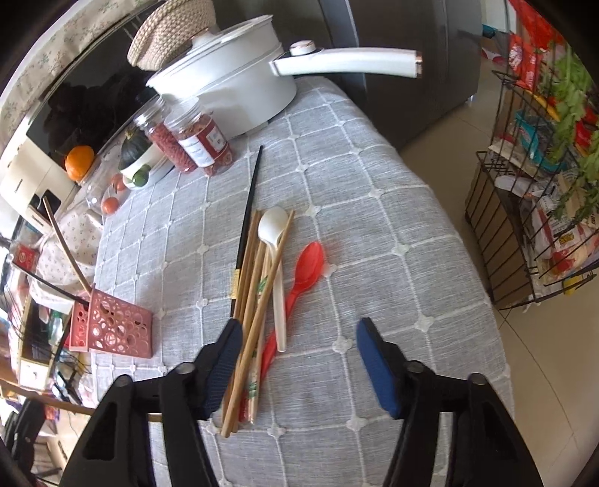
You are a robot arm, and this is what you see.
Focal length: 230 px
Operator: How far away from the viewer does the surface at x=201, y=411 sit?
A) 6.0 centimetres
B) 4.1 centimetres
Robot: A
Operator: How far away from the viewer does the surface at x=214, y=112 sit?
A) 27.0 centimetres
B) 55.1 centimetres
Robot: A
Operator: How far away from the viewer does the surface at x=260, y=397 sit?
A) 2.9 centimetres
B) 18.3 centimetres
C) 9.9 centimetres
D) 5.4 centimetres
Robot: B
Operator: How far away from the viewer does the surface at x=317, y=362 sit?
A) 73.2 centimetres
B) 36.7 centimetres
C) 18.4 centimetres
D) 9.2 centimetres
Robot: C
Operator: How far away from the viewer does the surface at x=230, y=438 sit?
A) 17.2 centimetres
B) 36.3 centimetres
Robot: A
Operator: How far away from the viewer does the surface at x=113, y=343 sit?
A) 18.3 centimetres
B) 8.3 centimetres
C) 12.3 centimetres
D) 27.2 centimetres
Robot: A
